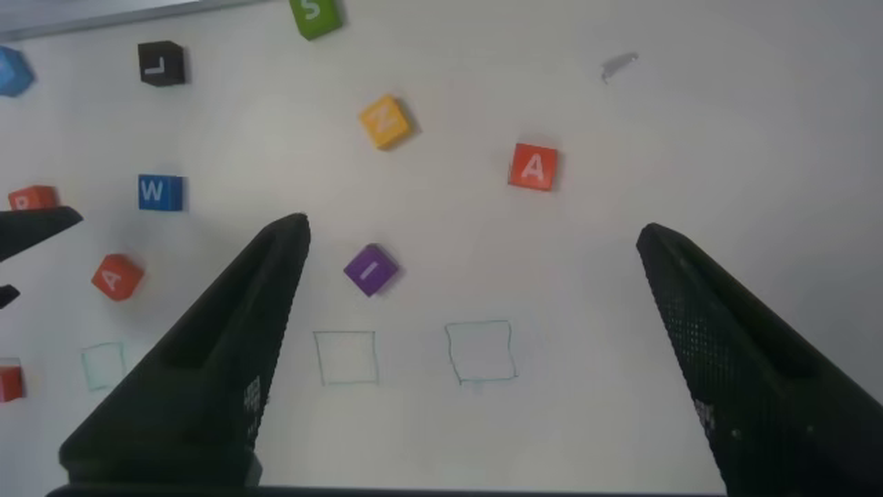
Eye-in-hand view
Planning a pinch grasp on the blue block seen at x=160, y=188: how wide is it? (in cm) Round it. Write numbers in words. Three centimetres
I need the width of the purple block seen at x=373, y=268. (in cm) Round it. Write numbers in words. Three centimetres
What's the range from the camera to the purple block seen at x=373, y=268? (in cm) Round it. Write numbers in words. Thirty-four centimetres
